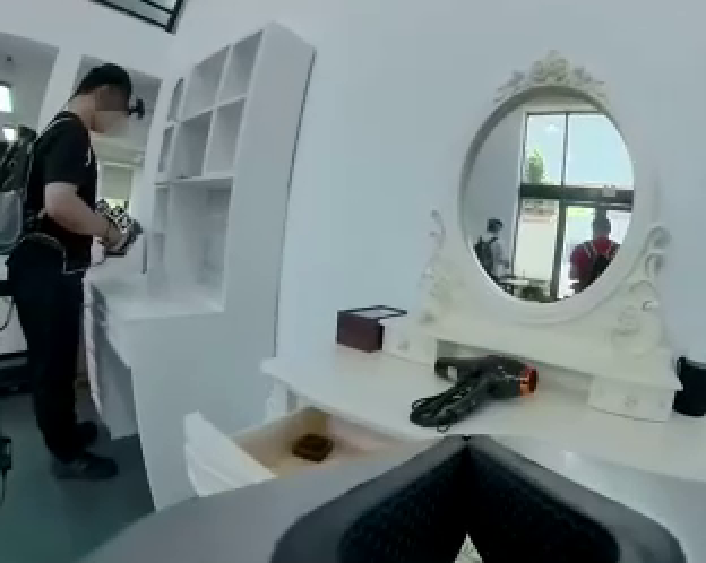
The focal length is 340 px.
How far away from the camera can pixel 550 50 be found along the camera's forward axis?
0.555m

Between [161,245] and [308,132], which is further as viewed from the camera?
[161,245]

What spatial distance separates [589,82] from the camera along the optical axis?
519 mm

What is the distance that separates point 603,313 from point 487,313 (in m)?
0.234

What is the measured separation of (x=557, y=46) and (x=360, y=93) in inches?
22.06

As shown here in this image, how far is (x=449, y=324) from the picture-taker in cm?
71.2

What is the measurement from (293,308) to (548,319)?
2.543 feet

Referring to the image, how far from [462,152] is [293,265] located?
646mm

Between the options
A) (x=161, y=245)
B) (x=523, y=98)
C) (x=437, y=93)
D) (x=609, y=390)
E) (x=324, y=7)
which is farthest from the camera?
(x=161, y=245)

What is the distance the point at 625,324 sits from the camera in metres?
0.474

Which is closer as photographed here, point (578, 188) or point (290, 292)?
point (578, 188)

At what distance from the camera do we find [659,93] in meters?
0.424

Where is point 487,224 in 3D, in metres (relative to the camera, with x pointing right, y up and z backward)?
(0.280, 0.122, -0.677)

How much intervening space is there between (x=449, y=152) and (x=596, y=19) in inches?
17.88

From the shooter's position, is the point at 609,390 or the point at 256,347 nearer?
the point at 609,390

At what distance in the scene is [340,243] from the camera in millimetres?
975

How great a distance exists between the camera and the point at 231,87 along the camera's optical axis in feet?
3.309

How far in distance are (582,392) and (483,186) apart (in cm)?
47.3

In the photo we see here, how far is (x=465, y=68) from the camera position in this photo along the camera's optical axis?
0.710m

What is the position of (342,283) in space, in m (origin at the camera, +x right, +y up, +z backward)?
(-0.029, -0.006, -0.967)

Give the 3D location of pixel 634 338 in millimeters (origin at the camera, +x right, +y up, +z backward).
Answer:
(483, -107, -461)

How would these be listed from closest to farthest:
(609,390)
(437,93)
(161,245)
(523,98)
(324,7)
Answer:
(609,390) < (523,98) < (437,93) < (324,7) < (161,245)

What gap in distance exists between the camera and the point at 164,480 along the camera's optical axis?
101.0 cm
